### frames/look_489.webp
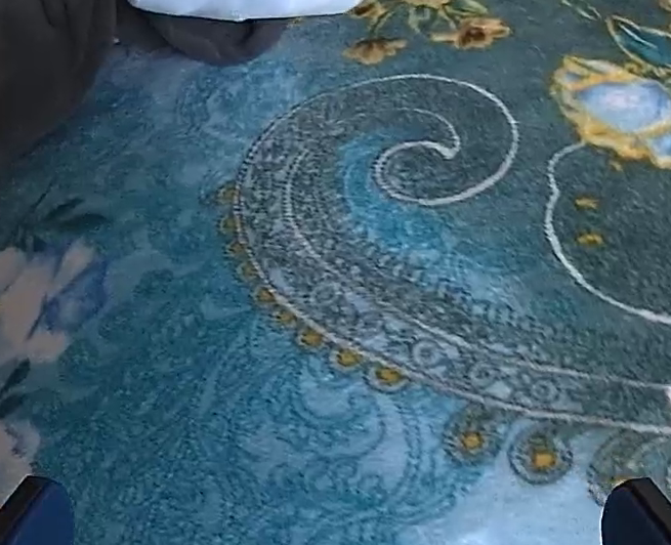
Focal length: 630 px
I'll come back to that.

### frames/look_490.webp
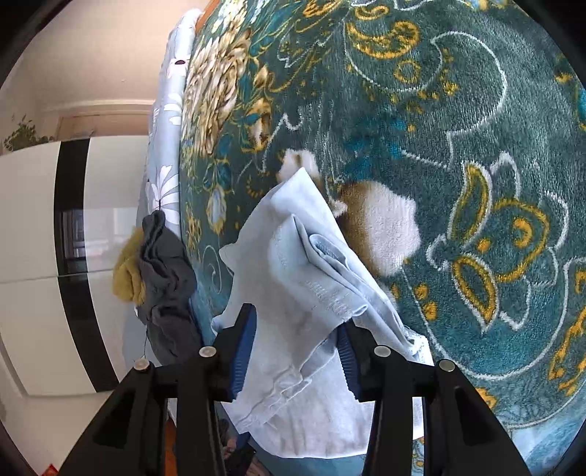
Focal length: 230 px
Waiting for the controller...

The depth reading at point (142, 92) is 1895 mm.
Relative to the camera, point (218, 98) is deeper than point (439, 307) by 188 mm.
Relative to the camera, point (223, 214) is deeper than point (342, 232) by 146 mm.
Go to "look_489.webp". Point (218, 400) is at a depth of 230 mm.
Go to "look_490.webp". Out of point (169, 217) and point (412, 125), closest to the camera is point (412, 125).
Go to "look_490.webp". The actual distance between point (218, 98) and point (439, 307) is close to 385 mm.
